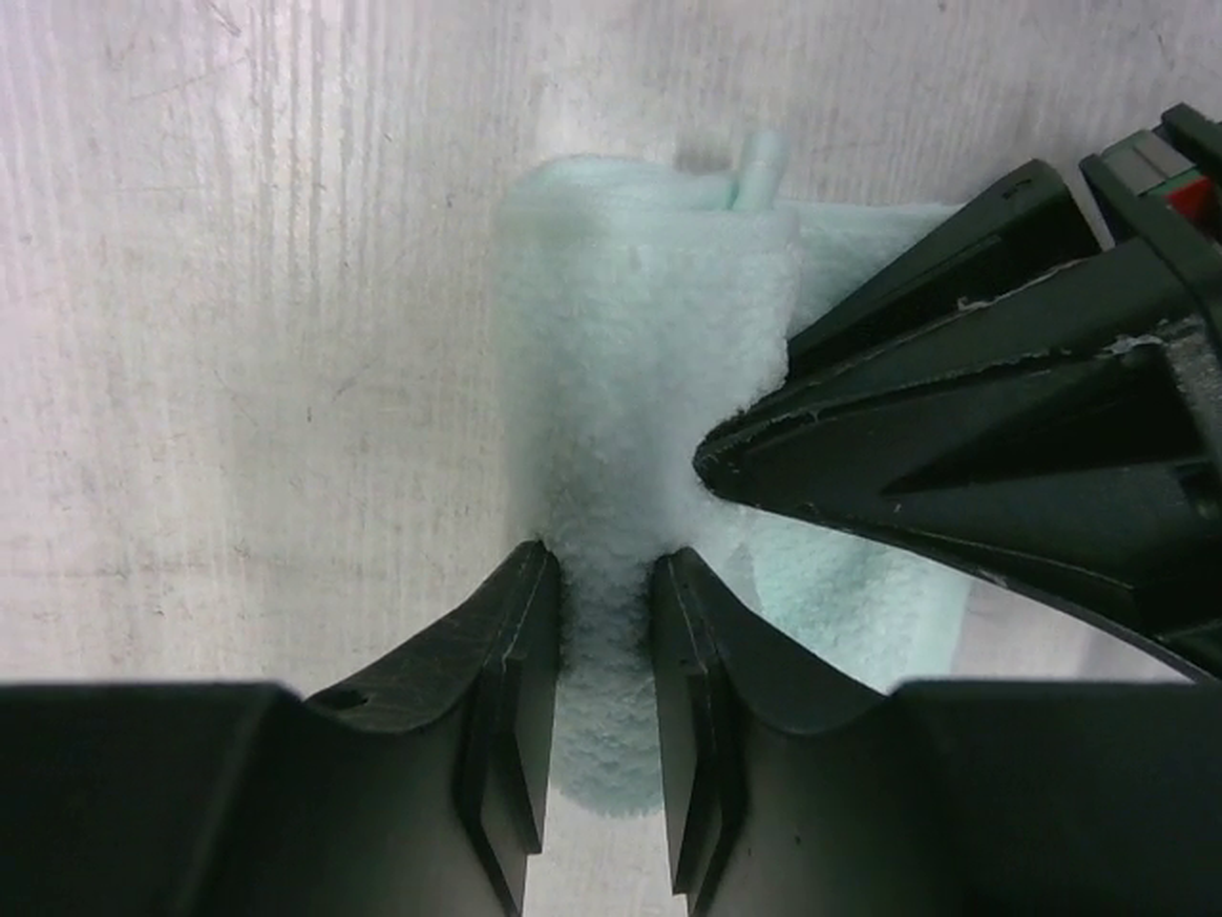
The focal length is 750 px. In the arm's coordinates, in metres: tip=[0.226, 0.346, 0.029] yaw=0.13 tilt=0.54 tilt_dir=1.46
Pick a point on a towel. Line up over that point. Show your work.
Towel: pixel (655, 285)
Where the gripper would land: (592, 550)
Gap right in the image ≈ 0.010 m
Gap up in the image ≈ 0.052 m
Image right, in the arm's axes = (cos(yaw), sin(yaw)) = (cos(0.13), sin(0.13)) = (0.992, 0.130)
Image up, in the arm's axes = (-sin(yaw), cos(yaw)) = (-0.130, 0.992)
Move = gap right × image right + gap up × image up = 0.010 × (0.992, 0.130) + 0.052 × (-0.130, 0.992) = (0.003, 0.053) m
New position = tip + move = (0.226, 0.346) + (0.003, 0.053) = (0.229, 0.399) m
Length of the move = √(0.003² + 0.053²) = 0.053 m
Lined up before the move (within 0.02 m)? 0.053 ≥ 0.02, so no
